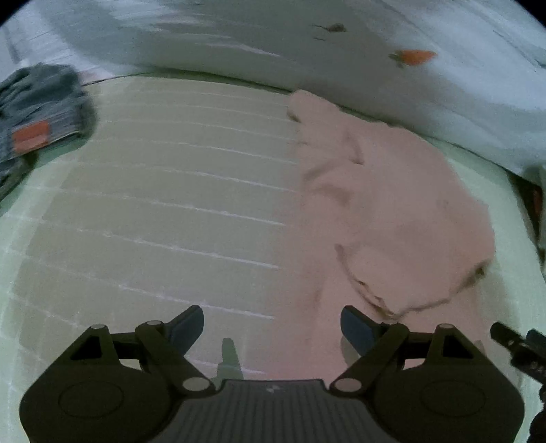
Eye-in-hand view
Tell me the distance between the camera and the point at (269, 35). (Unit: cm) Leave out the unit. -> 33.0
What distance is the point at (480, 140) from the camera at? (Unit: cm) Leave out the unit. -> 39.5
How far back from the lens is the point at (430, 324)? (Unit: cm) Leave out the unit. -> 19.7
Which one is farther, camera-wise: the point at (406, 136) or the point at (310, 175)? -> point at (406, 136)
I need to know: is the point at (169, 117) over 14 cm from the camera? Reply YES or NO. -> YES
